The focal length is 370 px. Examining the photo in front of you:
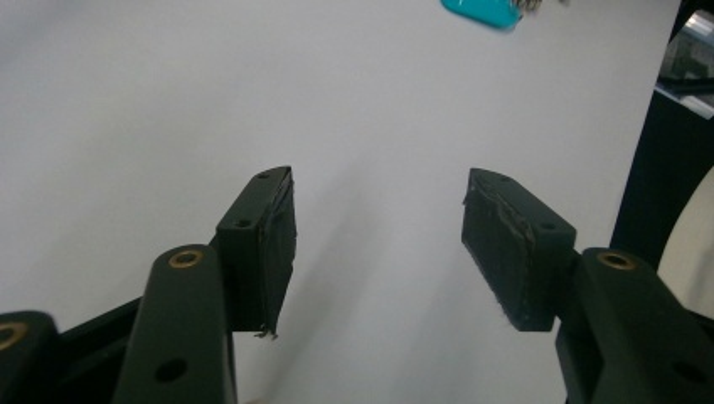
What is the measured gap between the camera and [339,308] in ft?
0.481

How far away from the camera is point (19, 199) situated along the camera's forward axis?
0.140 meters

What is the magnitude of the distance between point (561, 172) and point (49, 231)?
230mm

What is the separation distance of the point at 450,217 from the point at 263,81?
0.362 feet

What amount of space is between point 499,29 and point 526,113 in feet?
0.192

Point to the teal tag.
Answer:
(480, 10)

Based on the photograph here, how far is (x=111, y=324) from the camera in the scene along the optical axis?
68mm

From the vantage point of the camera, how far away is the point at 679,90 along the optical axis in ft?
3.559

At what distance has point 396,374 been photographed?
14.2cm

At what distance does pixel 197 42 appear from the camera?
178 mm

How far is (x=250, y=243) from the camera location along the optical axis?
0.077 metres

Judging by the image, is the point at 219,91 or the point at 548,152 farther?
the point at 548,152

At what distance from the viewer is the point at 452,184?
17.5cm

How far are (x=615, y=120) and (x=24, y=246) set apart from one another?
0.944 ft

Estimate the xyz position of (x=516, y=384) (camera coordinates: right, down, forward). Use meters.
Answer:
(0.065, 0.074, 0.148)

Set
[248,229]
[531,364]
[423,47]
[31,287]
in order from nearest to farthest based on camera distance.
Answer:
1. [248,229]
2. [31,287]
3. [531,364]
4. [423,47]

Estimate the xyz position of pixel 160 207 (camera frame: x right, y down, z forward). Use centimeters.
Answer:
(-8.0, 0.2, 14.8)
